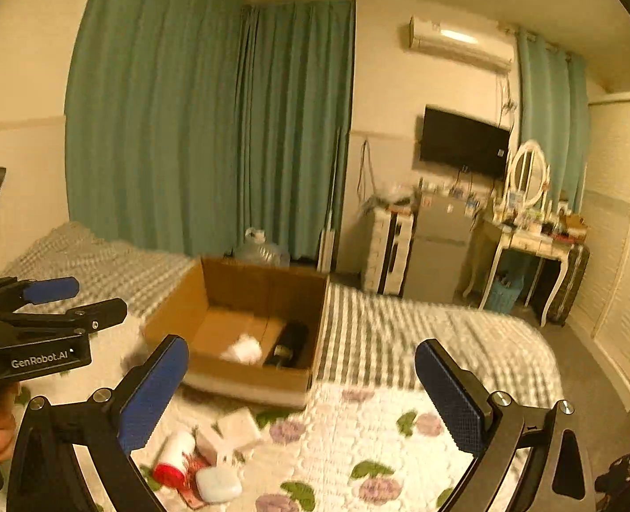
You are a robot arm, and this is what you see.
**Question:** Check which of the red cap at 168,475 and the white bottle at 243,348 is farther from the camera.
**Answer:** I'd go with the white bottle.

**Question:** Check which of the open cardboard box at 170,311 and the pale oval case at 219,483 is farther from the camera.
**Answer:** I'd go with the open cardboard box.

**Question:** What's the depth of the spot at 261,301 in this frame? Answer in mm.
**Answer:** Estimated at 458 mm.

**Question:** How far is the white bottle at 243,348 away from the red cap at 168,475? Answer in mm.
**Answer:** It comes to 213 mm.

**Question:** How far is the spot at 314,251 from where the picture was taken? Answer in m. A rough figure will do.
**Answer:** It's 2.39 m away.

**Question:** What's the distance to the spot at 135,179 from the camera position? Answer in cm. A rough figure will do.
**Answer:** That's 114 cm.

